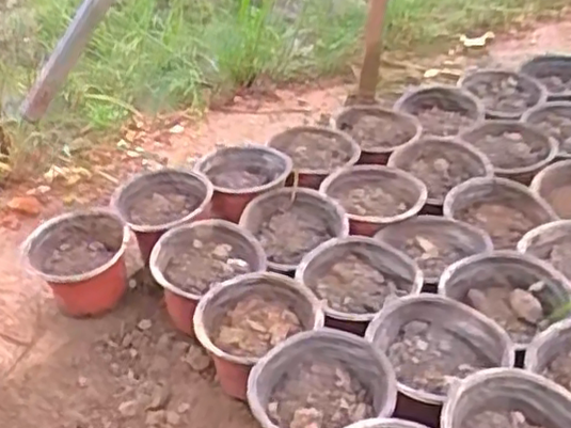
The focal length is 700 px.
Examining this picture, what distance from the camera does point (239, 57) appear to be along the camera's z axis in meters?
1.336

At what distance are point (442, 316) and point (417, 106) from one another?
1.432 ft

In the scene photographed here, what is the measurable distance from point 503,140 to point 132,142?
517 millimetres

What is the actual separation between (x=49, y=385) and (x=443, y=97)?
603 millimetres

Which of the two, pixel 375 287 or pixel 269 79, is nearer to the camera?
pixel 375 287

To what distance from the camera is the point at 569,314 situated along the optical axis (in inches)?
21.83

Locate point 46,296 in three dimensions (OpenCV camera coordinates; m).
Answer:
(-0.236, 0.081, 0.671)

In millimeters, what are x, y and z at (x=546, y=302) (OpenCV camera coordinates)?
(209, 72, 591)

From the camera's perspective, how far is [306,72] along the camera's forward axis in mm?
1385

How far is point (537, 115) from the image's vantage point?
0.902m

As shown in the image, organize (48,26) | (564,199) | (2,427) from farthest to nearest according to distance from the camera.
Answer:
(48,26), (564,199), (2,427)

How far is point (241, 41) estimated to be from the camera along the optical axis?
1325 millimetres

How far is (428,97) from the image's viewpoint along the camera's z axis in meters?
0.925

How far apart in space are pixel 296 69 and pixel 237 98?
0.208 meters

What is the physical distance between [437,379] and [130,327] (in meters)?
0.277

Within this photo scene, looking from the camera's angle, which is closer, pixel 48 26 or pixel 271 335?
pixel 271 335

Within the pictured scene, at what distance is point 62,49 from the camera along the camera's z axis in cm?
78.1

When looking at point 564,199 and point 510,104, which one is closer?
point 564,199

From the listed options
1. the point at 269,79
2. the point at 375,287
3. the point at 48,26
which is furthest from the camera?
the point at 48,26

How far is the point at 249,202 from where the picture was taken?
2.211 ft

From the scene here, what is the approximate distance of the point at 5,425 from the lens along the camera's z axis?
54.5 cm

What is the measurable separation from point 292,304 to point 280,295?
0.045ft

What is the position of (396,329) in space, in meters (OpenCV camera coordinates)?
(0.085, 0.090, 0.555)
